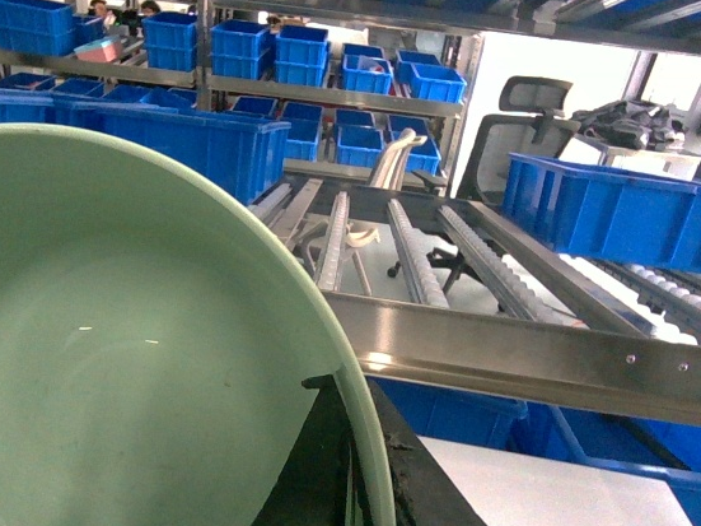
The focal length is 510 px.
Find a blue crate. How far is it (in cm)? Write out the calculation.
Location: (587, 210)
Edges: (598, 257), (612, 169)
Apparent size = √((612 − 598)² + (257 − 169)²) = 89 px
Real size ≈ 17.5 cm
Depth = focal length × real size / apparent size = 510 × 17.5 / 89 = 100.3 cm
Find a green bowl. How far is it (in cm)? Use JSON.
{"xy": [108, 338], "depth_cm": 12.2}
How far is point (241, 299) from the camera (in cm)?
10.6
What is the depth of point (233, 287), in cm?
10.6
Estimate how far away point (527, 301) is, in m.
0.720
